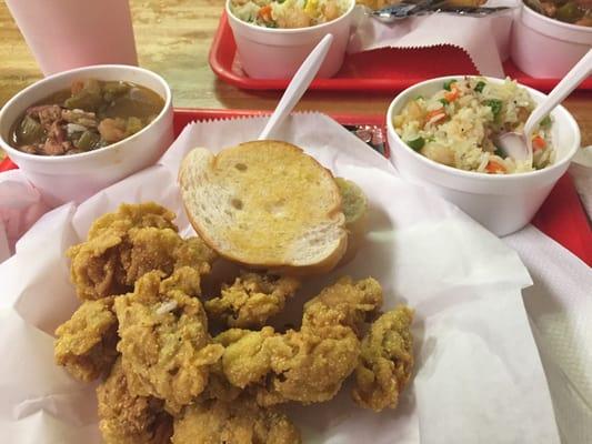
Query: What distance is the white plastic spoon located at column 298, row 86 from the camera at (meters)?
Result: I'd estimate 0.54 meters.
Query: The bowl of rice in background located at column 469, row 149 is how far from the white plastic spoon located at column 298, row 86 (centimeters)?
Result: It's about 11 centimeters.
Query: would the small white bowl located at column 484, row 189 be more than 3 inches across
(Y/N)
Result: Y
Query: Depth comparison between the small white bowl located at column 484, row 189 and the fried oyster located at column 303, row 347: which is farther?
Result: The small white bowl is deeper.
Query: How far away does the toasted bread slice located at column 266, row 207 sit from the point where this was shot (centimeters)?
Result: 49 centimeters or so.
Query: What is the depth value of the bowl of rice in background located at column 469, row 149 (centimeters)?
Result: The depth is 52 centimeters.
